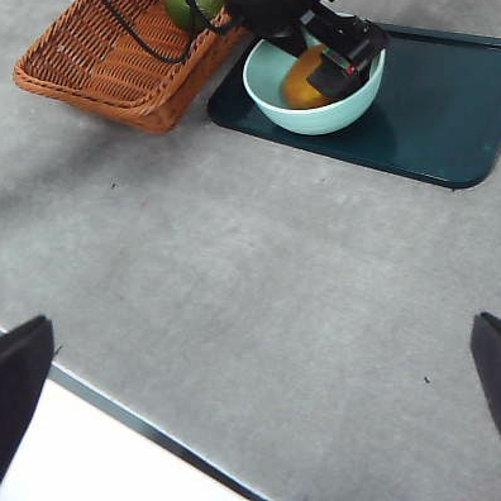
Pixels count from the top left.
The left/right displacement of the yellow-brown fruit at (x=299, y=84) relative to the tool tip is 3.1 centimeters right.
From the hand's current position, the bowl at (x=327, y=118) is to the right.
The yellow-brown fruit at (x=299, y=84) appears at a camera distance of 48.1 centimeters.
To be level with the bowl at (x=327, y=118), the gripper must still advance 34.0 centimeters.
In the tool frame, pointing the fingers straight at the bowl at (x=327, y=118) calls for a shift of 5.1 centimeters right and 3.4 centimeters down.
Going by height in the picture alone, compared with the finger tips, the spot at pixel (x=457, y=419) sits lower.
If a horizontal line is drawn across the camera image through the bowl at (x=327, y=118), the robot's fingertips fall below it.
